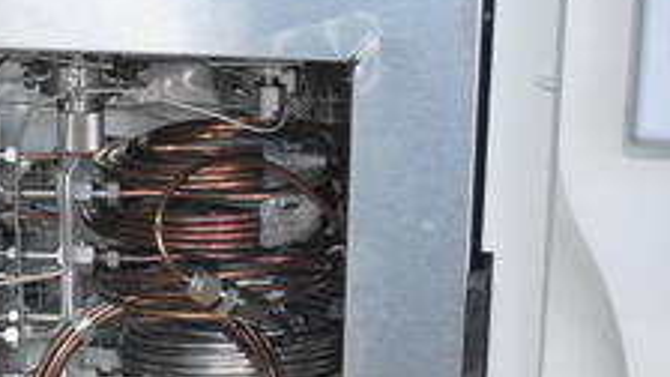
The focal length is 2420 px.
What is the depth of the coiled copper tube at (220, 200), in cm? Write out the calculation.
Edge pixels: (81, 203), (337, 203)
True size ≈ 11.9 cm
Size in the image = 337 − 81 = 256 px
Depth = focal length × true size / size in the image = 2420 × 11.9 / 256 = 112.5 cm
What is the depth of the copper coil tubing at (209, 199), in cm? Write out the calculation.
Edge pixels: (82, 202), (337, 202)
True size ≈ 11.9 cm
Size in the image = 337 − 82 = 255 px
Depth = focal length × true size / size in the image = 2420 × 11.9 / 255 = 112.9 cm
